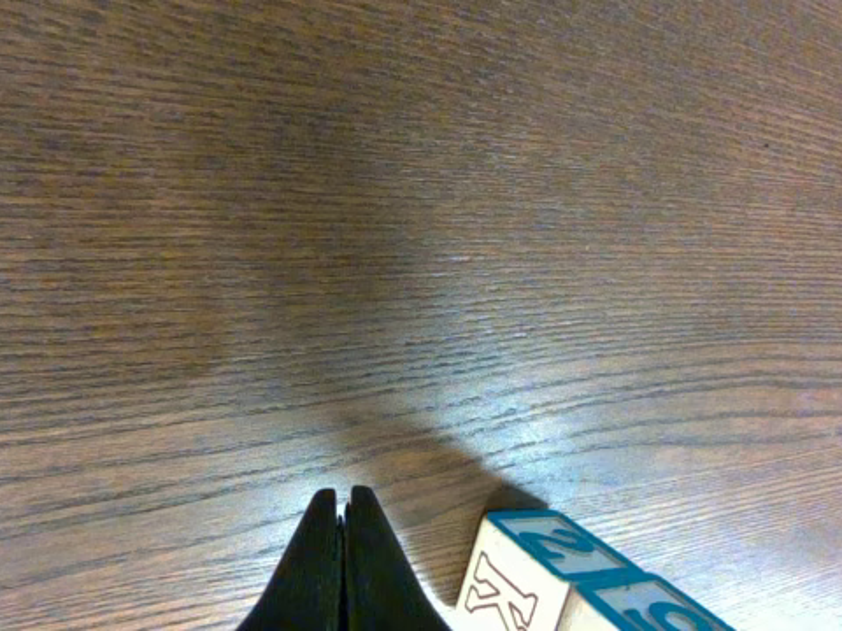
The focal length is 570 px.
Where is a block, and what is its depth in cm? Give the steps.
Pixel: (535, 553)
Endpoints: (467, 570), (641, 570)
Size in pixels = 641 − 467 = 174 px
True size ≈ 4.2 cm
Depth = focal length × true size / size in pixels = 570 × 4.2 / 174 = 13.8 cm
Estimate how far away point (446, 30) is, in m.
0.12
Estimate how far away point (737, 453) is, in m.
0.20
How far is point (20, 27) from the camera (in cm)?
9.1
